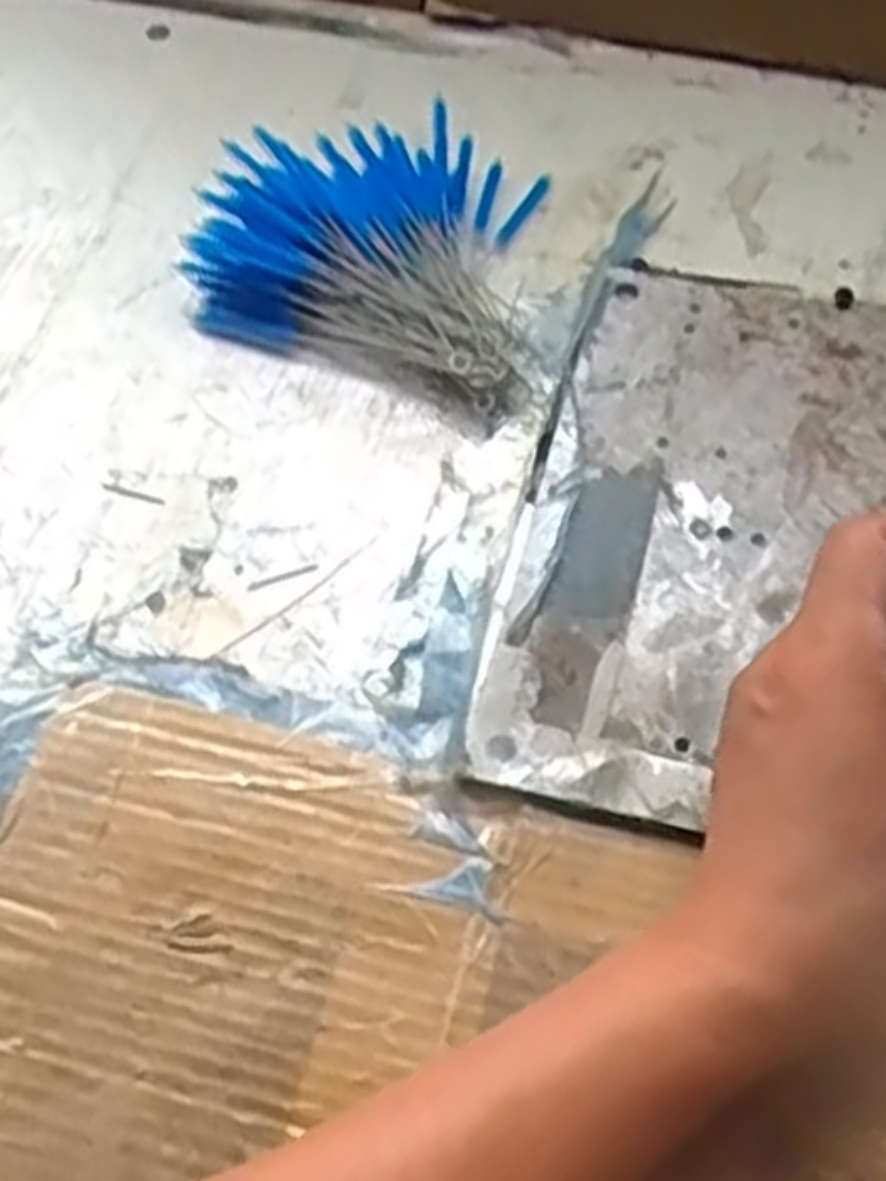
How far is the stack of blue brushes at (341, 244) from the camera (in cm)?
52.9
